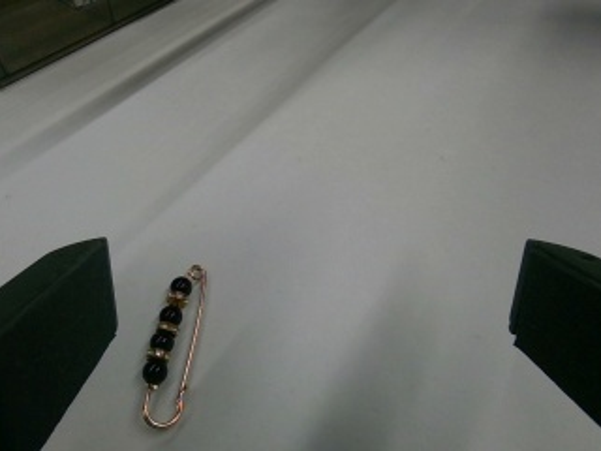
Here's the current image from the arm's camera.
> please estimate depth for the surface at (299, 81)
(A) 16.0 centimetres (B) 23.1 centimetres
B
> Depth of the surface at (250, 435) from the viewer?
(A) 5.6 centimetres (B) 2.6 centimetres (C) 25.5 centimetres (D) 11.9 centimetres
D
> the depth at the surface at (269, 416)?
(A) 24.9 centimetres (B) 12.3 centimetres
B
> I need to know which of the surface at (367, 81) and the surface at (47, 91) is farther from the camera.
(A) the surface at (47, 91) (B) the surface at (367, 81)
B
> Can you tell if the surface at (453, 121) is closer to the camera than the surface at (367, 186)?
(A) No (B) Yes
A
